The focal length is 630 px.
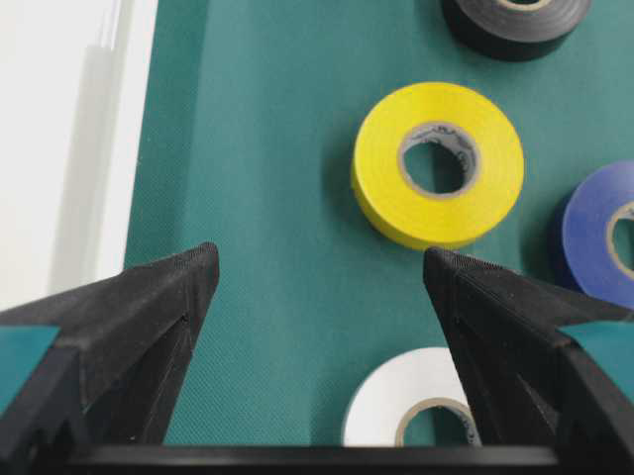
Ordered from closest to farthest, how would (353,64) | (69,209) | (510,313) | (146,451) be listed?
(146,451) < (510,313) < (69,209) < (353,64)

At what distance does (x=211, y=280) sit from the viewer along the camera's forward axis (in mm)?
169

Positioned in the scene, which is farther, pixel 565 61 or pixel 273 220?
pixel 565 61

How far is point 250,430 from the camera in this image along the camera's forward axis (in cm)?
25.8

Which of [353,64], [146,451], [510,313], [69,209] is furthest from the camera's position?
[353,64]

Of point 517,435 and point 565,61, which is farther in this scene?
point 565,61

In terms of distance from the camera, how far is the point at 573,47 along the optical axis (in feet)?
1.03

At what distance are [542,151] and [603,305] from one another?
0.20 m

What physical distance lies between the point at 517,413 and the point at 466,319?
2.2 cm

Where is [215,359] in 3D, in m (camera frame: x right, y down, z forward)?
(-0.038, 0.053, 0.265)

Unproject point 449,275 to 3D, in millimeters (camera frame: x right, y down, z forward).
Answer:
(33, 10, 145)

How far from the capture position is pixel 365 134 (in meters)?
0.28

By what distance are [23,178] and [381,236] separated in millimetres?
162

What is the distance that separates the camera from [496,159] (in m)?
0.28

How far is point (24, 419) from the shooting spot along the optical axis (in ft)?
0.27

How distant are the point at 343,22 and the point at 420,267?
0.13 m

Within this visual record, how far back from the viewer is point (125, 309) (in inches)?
4.53

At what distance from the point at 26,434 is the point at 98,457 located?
0.043ft

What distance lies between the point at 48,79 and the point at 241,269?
128 mm

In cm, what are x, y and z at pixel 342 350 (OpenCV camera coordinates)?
(1.5, 5.0, 26.8)

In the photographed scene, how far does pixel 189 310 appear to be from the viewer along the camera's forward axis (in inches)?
5.96

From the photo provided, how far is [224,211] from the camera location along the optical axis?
0.924ft

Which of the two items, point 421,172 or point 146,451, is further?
point 421,172
